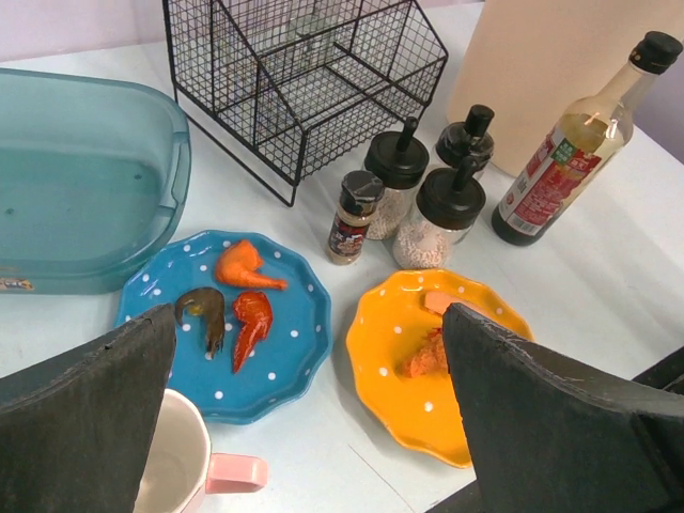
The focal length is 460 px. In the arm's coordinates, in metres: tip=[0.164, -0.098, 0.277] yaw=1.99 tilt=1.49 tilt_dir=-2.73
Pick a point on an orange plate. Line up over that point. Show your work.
Orange plate: at (412, 403)
Going straight down, the gripper lands at: (266, 475)
Offset right in the image ≈ 0.128 m
Offset up in the image ≈ 0.061 m
Image right, in the arm's axes = (cos(yaw), sin(yaw)) = (cos(1.99), sin(1.99)) = (-0.407, 0.913)
Image up, in the arm's axes = (-sin(yaw), cos(yaw)) = (-0.913, -0.407)
Move = offset right · image right + offset up · image up = 0.128 · (-0.407, 0.913) + 0.061 · (-0.913, -0.407) = (-0.108, 0.092) m
Goal = tip + move = (0.164, -0.098) + (-0.108, 0.092) = (0.056, -0.006) m
Length of the move = √((-0.108)² + 0.092²) = 0.142 m
Lined up before moving (within 0.02 m)? 0.142 ≥ 0.02, so no
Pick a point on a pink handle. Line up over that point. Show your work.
Pink handle: at (238, 472)
Going straight down, the gripper lands at: (266, 475)
Offset right in the image ≈ -0.021 m
Offset up in the image ≈ -0.016 m
Image right, in the arm's axes = (cos(yaw), sin(yaw)) = (cos(1.99), sin(1.99)) = (-0.407, 0.913)
Image up, in the arm's axes = (-sin(yaw), cos(yaw)) = (-0.913, -0.407)
Move = offset right · image right + offset up · image up = -0.021 · (-0.407, 0.913) + (-0.016) · (-0.913, -0.407) = (0.023, -0.013) m
Goal = tip + move = (0.164, -0.098) + (0.023, -0.013) = (0.187, -0.111) m
Length of the move = √(0.023² + (-0.013)²) = 0.026 m
Lined up before moving (within 0.02 m)? 0.026 ≥ 0.02, so no
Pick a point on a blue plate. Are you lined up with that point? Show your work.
Blue plate: at (235, 398)
Going straight down, the gripper lands at: (266, 475)
Offset right in the image ≈ -0.030 m
Offset up in the image ≈ 0.060 m
Image right, in the arm's axes = (cos(yaw), sin(yaw)) = (cos(1.99), sin(1.99)) = (-0.407, 0.913)
Image up, in the arm's axes = (-sin(yaw), cos(yaw)) = (-0.913, -0.407)
Move = offset right · image right + offset up · image up = -0.030 · (-0.407, 0.913) + 0.060 · (-0.913, -0.407) = (-0.043, -0.052) m
Goal = tip + move = (0.164, -0.098) + (-0.043, -0.052) = (0.121, -0.150) m
Length of the move = √((-0.043)² + (-0.052)²) = 0.067 m
Lined up (within 0.02 m)? 0.067 ≥ 0.02, so no
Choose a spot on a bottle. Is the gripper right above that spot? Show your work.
Bottle: at (591, 133)
Going straight down, the gripper lands at: (266, 475)
Offset right in the image ≈ 0.282 m
Offset up in the image ≈ 0.273 m
Image right, in the arm's axes = (cos(yaw), sin(yaw)) = (cos(1.99), sin(1.99)) = (-0.407, 0.913)
Image up, in the arm's axes = (-sin(yaw), cos(yaw)) = (-0.913, -0.407)
Move = offset right · image right + offset up · image up = 0.282 · (-0.407, 0.913) + 0.273 · (-0.913, -0.407) = (-0.364, 0.146) m
Goal = tip + move = (0.164, -0.098) + (-0.364, 0.146) = (-0.200, 0.048) m
Length of the move = √((-0.364)² + 0.146²) = 0.392 m
Lined up (within 0.02 m)? 0.392 ≥ 0.02, so no
